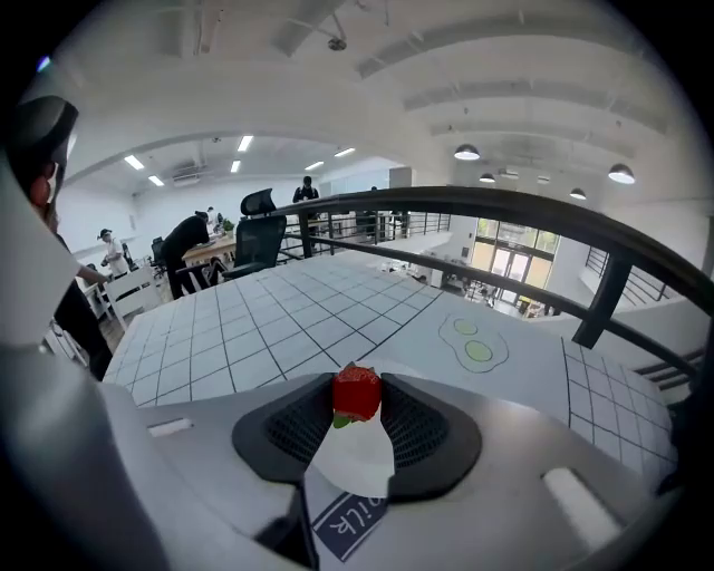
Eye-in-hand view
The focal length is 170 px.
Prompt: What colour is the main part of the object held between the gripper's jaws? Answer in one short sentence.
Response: It is red.

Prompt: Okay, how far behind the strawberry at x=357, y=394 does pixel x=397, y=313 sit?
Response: 239 mm.

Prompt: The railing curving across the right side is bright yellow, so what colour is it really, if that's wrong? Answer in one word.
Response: Black

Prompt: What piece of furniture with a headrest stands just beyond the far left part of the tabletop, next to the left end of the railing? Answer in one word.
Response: Chair

